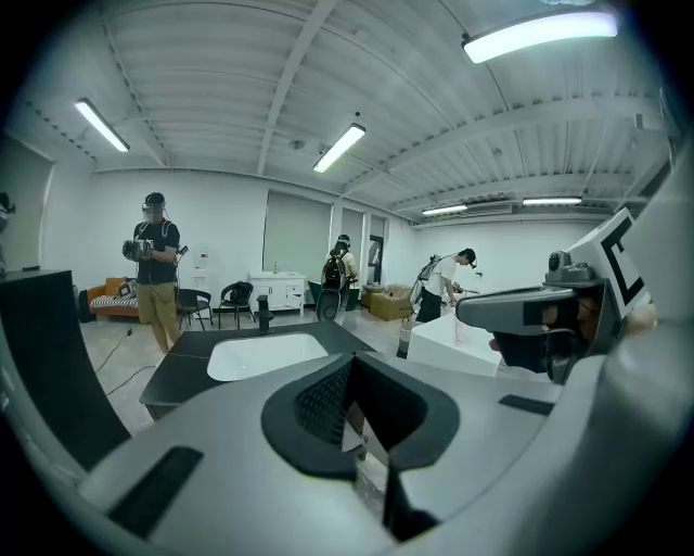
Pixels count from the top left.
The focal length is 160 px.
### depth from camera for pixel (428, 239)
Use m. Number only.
5.23

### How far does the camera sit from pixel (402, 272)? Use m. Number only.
5.44

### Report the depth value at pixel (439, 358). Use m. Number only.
1.10

